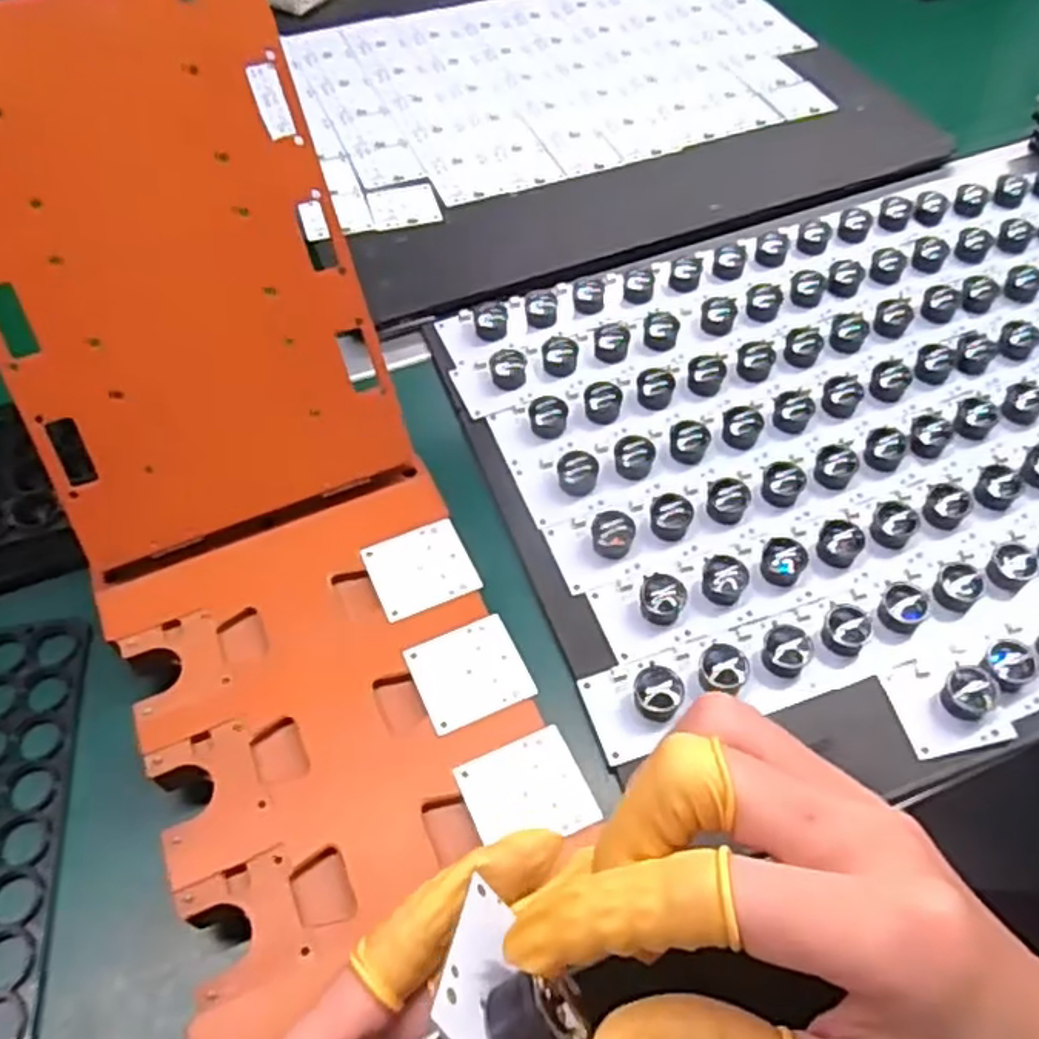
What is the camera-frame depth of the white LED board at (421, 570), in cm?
42.3
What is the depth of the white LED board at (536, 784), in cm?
36.0
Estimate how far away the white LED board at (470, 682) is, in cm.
39.0
